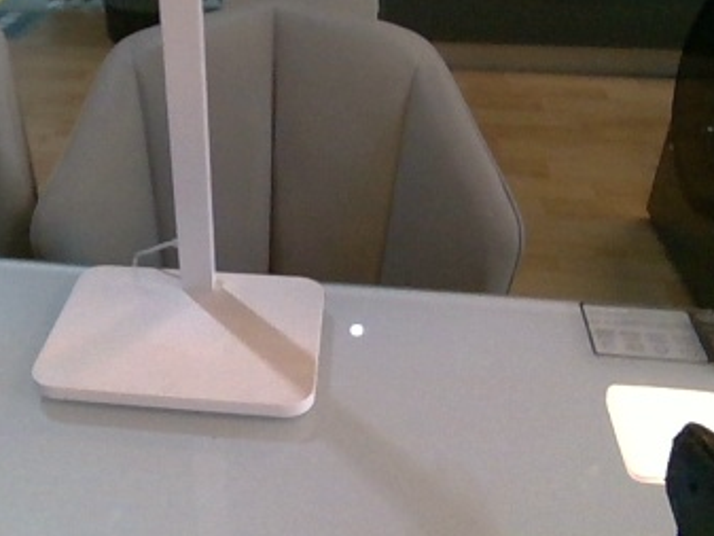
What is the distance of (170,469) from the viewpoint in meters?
0.596

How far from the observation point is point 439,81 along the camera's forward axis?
932 mm

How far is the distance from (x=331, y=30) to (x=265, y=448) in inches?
19.64

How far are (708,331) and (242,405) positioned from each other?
1.352ft

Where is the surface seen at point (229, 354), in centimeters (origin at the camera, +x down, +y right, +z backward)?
(7.1, -10.4, -68.4)

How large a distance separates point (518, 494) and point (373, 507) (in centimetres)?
10.2

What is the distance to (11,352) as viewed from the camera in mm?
688

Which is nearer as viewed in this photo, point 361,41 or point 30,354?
point 30,354

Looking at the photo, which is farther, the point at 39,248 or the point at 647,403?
the point at 39,248

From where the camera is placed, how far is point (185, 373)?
25.96 inches

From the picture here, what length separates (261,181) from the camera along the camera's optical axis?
986mm

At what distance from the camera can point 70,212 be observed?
2.863 feet

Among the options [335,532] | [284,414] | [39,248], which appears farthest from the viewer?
[39,248]

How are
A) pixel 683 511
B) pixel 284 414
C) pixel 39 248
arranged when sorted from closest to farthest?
1. pixel 683 511
2. pixel 284 414
3. pixel 39 248

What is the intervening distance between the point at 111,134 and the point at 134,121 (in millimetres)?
30

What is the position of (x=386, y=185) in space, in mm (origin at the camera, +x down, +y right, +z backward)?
(-93, 31, -962)

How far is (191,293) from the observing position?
751mm

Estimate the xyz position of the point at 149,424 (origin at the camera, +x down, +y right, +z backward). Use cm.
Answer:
(11.9, -15.8, -63.0)

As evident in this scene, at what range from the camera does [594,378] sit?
718 millimetres

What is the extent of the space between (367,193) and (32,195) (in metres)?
0.386

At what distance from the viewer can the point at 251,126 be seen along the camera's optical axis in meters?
0.956

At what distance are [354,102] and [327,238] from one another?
0.163 meters
